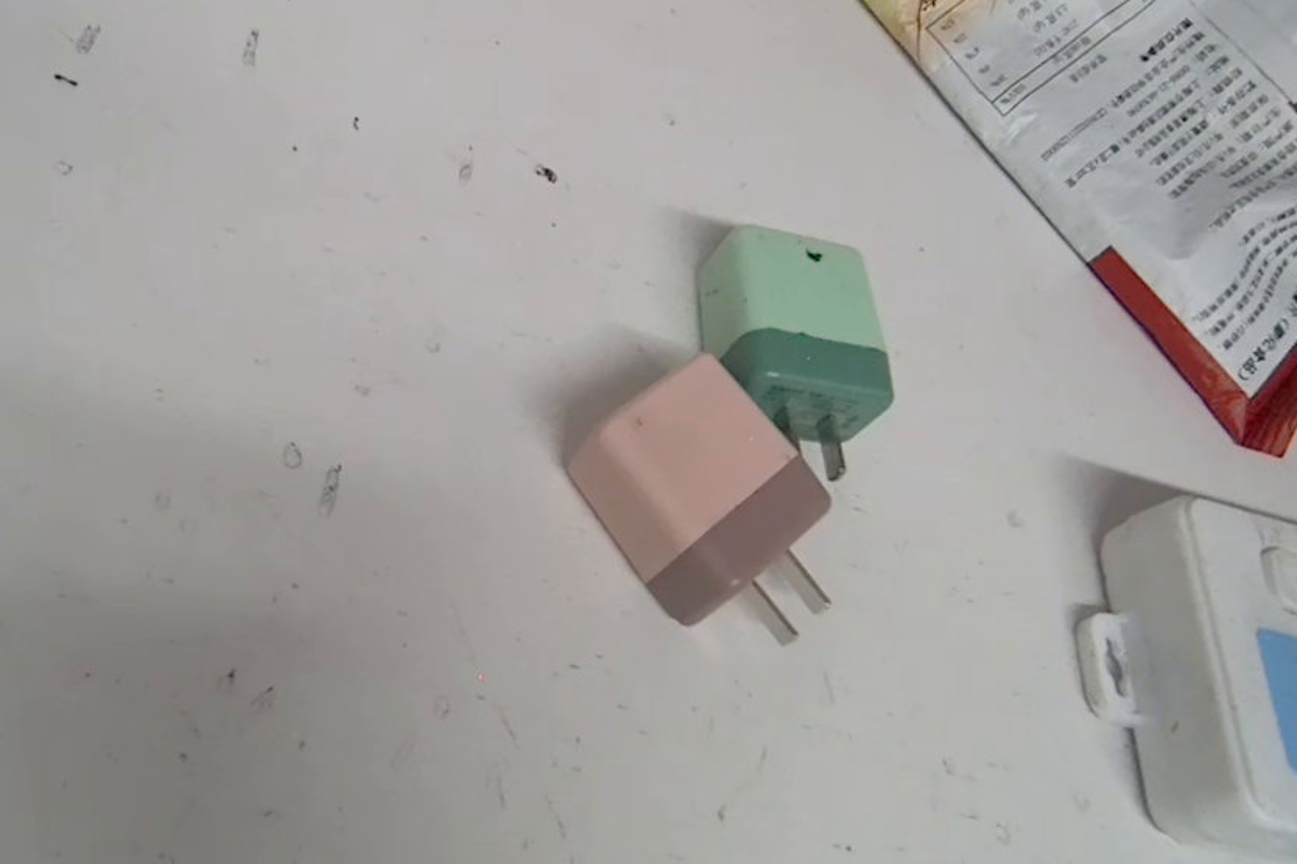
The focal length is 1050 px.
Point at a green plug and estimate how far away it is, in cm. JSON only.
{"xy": [783, 293], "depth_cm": 26.3}
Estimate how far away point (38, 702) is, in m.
0.196
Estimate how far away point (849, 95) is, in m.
0.346
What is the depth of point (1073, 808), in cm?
25.7
